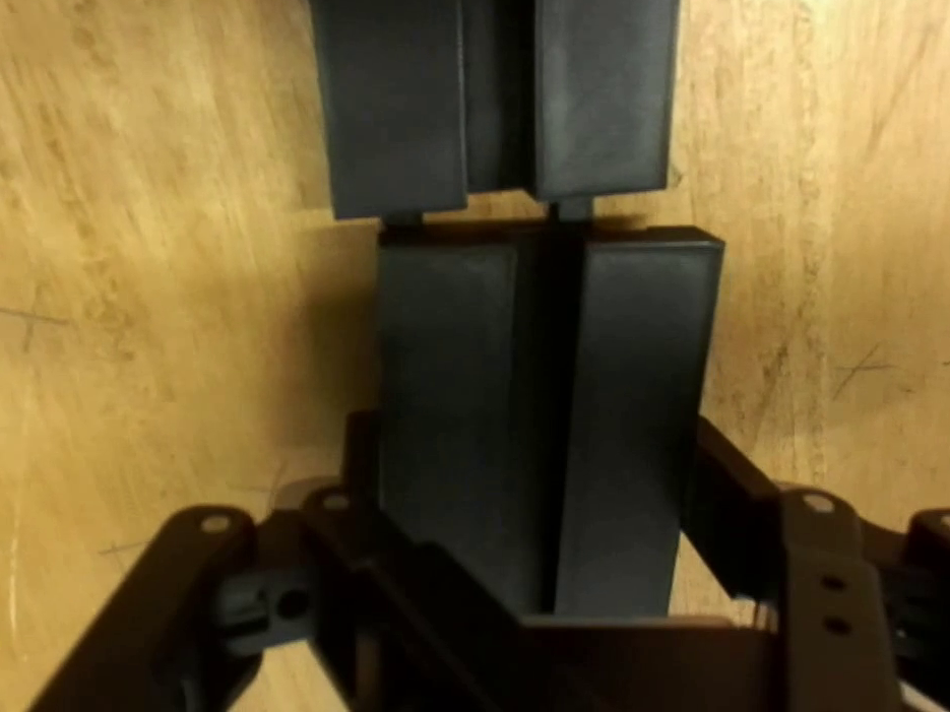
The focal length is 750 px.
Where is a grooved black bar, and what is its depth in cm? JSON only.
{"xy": [652, 268], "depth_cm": 12.9}
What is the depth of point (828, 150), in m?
0.155
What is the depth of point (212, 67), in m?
0.142
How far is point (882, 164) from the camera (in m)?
0.157
